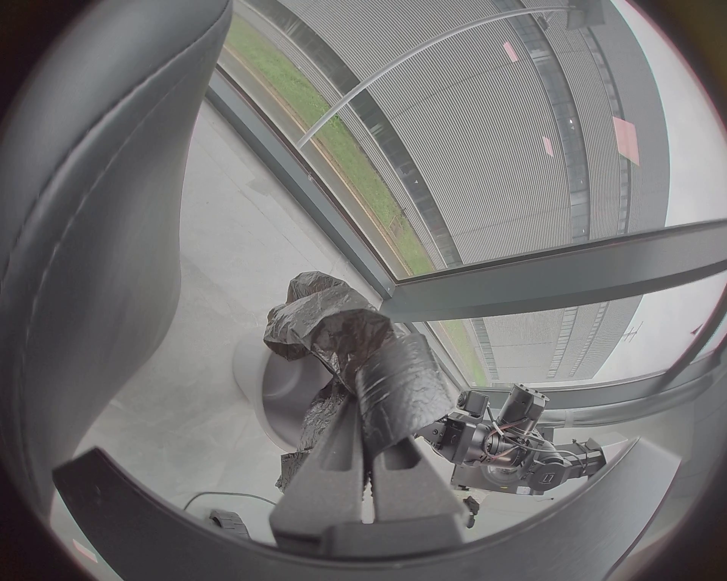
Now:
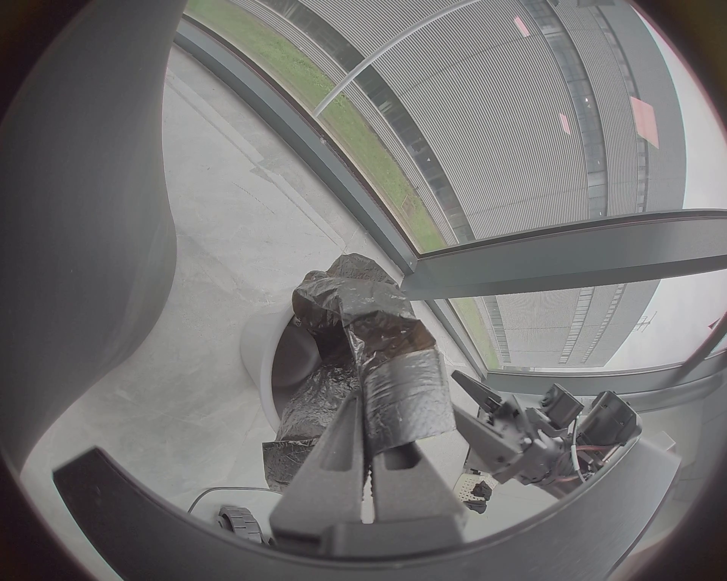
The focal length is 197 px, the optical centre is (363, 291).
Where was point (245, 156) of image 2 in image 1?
[240, 191]
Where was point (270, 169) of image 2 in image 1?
[262, 203]
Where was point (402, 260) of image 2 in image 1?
[380, 286]
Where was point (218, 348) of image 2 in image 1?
[213, 365]
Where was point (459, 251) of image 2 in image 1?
[439, 277]
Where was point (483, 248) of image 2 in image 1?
[466, 273]
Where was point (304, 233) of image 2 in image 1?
[292, 262]
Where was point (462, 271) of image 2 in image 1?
[440, 295]
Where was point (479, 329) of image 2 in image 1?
[465, 348]
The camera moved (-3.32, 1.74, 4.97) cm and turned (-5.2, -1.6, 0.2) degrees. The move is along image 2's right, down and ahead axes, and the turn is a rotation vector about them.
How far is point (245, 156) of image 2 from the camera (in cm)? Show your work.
In image 1: (240, 191)
Lens distortion: too large to triangulate
Depth by eye ~ 34.7 cm
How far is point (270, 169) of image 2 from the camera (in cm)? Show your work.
In image 1: (262, 203)
Lens distortion: too large to triangulate
Depth by eye ~ 39.1 cm
